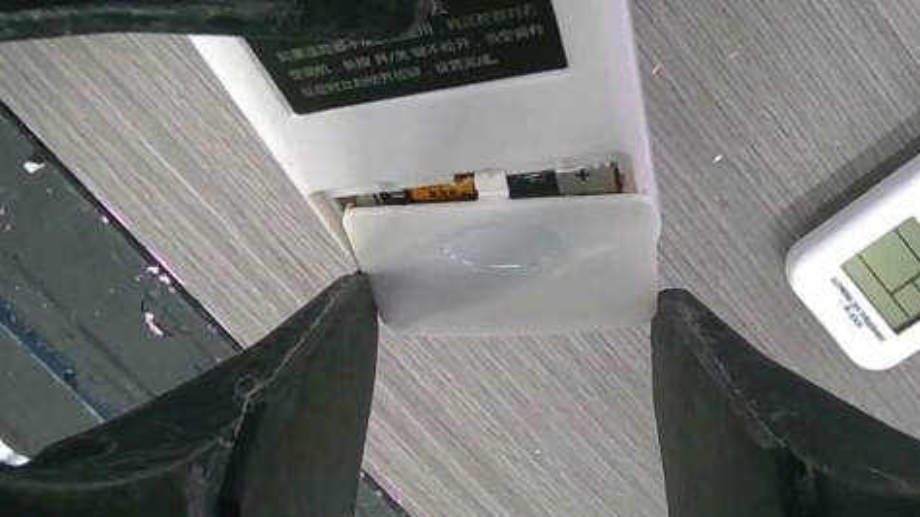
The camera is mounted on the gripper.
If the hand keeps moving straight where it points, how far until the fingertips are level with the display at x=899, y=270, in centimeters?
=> 6.2 cm
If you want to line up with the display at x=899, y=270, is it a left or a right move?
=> Right
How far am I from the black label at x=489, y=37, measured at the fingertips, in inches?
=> 2.5 in
